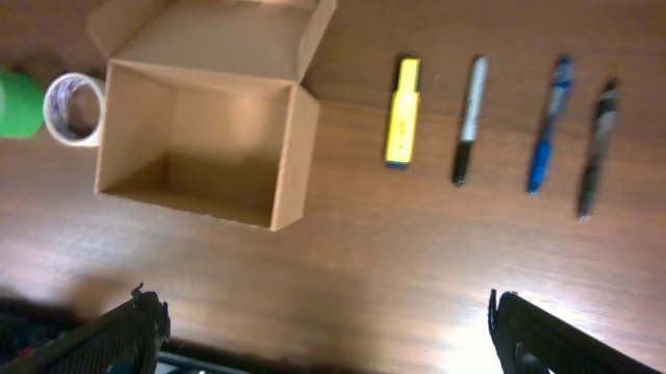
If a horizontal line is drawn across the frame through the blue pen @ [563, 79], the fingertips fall below it.
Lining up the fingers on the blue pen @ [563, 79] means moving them 23.5 centimetres right and 2.9 centimetres up.
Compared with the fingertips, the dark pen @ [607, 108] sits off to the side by 27.5 centimetres right.
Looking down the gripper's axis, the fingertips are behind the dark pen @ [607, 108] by 26.6 centimetres.
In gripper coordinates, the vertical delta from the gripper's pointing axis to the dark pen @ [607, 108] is 0.3 centimetres up.
